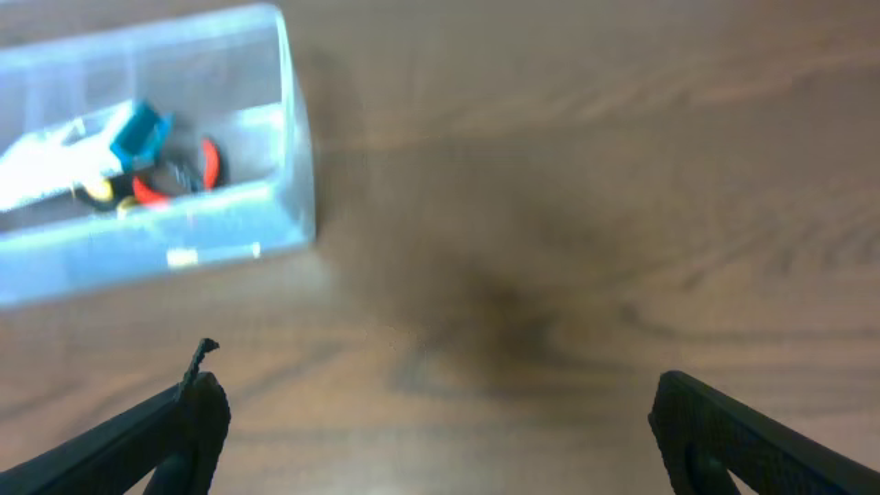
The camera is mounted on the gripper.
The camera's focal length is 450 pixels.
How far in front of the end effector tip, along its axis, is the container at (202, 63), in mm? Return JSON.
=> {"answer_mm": 345}
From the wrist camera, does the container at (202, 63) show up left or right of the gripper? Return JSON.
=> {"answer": "left"}
